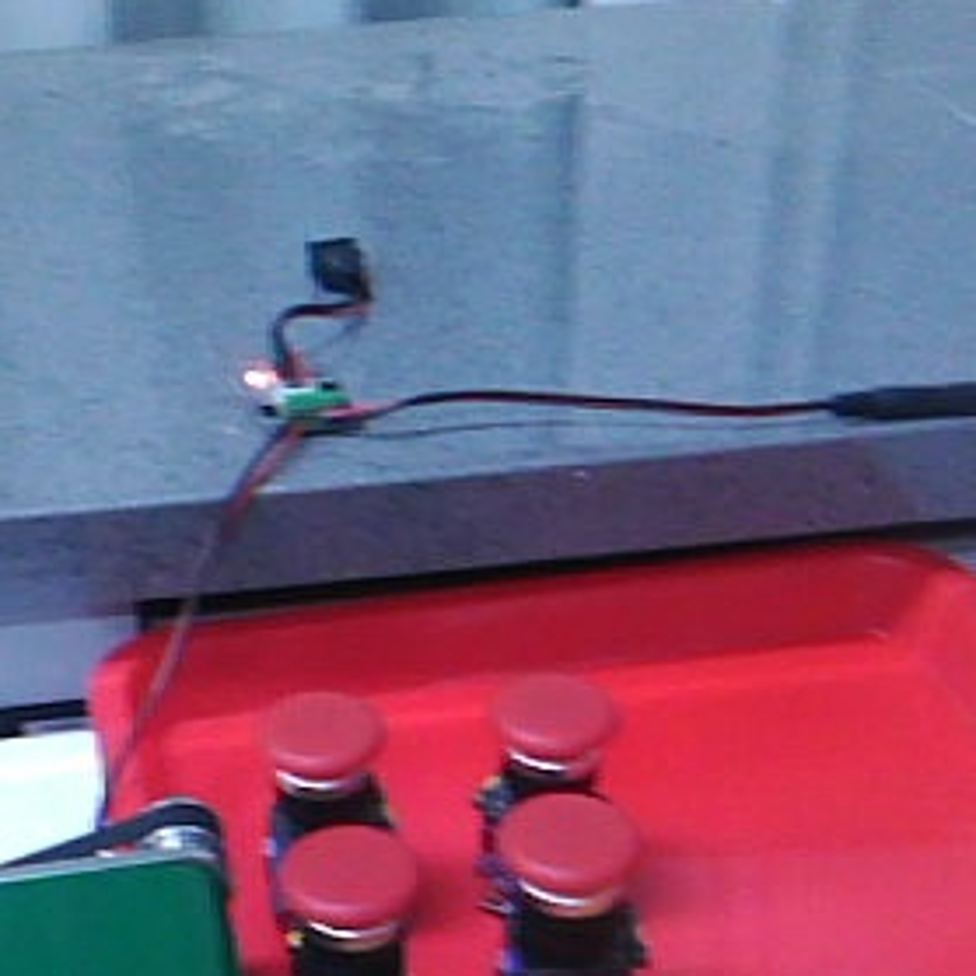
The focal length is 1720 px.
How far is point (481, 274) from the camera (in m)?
0.738
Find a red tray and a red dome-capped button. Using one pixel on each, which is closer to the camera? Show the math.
Red tray: at (925, 872), depth ≈ 54.8 cm
Red dome-capped button: at (351, 876), depth ≈ 44.6 cm
Depths: 44.6 < 54.8
Answer: red dome-capped button
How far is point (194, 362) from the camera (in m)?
0.672
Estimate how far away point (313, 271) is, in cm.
72.3
